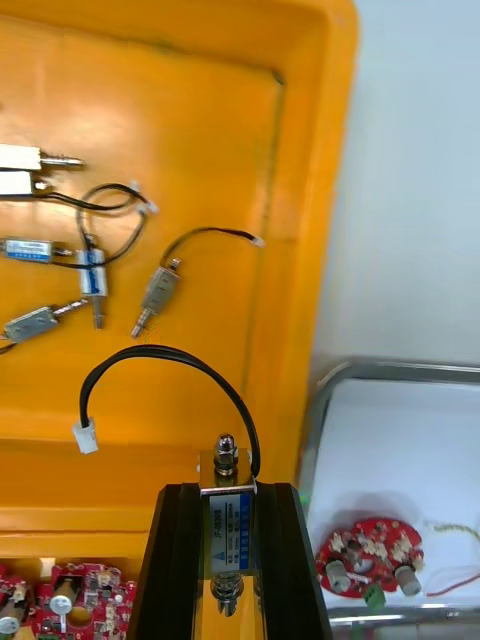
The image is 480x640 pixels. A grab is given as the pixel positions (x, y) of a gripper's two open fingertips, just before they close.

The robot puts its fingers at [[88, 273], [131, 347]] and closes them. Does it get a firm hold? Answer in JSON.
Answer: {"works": false, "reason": "slips"}

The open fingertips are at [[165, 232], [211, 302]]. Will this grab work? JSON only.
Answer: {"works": false, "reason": "slips"}

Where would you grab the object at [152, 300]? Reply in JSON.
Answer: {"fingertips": [[127, 293], [177, 314]]}

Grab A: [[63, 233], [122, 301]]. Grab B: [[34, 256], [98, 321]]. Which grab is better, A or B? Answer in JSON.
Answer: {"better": "A", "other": "slips"}

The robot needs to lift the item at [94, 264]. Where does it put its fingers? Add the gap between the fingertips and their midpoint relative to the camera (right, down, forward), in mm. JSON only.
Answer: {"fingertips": [[72, 296], [122, 254]], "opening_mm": 43, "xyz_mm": [-88, -23, 258]}

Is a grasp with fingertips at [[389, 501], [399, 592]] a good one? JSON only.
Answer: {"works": true}

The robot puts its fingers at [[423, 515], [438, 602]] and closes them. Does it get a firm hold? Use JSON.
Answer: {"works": false, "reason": "misses"}

